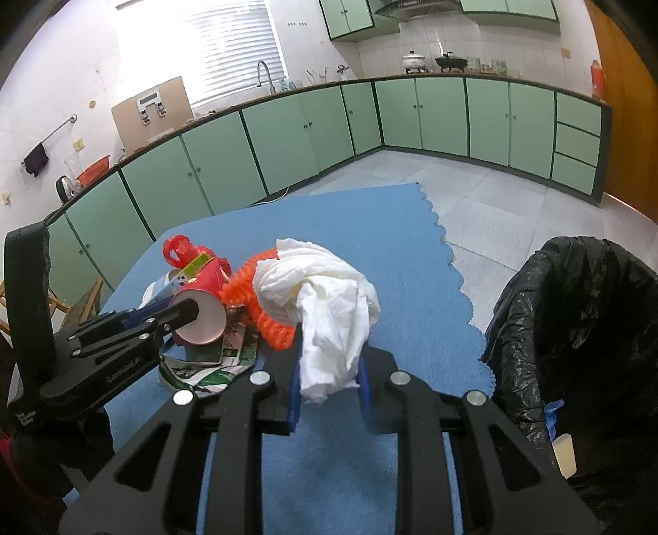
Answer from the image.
**Find out if point (x=252, y=138) is farther than 2.5 metres from the camera**
No.

**For my depth test, please say which of point (x=363, y=320) and point (x=510, y=361) is the farther object. Reply in plain English.**
The farther one is point (x=510, y=361).

**Say the depth of point (x=238, y=62). Use m. Reply in plain English.**
Its depth is about 1.494 metres.

**Hey, which is nearer the camera, point (x=278, y=441) or point (x=256, y=147)? Reply in plain English.**
Closer: point (x=278, y=441)

**Camera-to-point (x=494, y=380) range? Use m. Reply in plain English.**
Approximately 0.139 metres.

**I want to know how far point (x=256, y=147) is from point (x=363, y=320). Use m. Reply in plain English.**
Close to 1.722 metres.

**In three-dimensional space, how far apart are point (x=238, y=62) and point (x=278, y=441)? Use m. Reply in plain English.**
Straight line: 2.426 metres.

